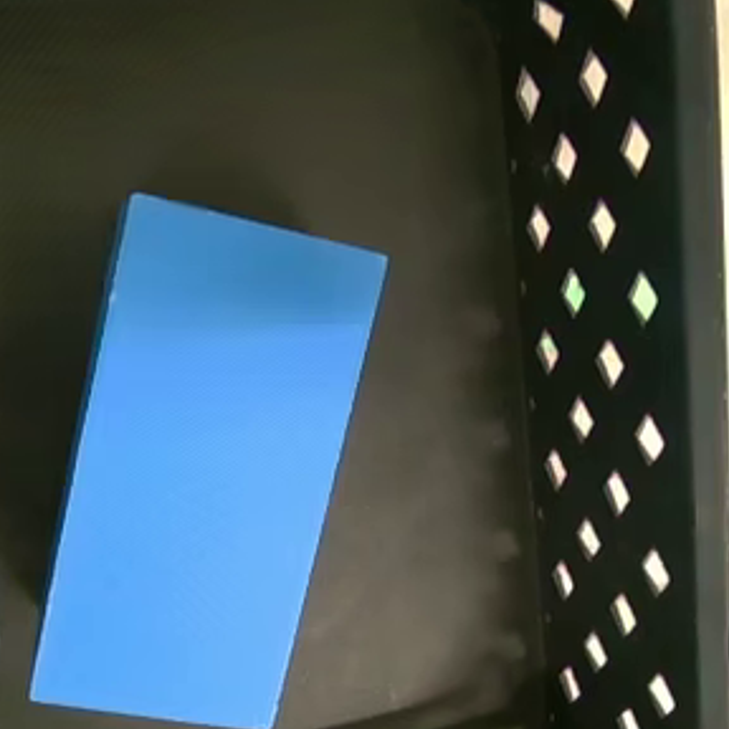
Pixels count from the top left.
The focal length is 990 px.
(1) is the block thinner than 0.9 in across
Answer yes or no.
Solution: no
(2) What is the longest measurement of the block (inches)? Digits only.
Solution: 3.1
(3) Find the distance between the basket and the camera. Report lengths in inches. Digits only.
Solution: 6.6
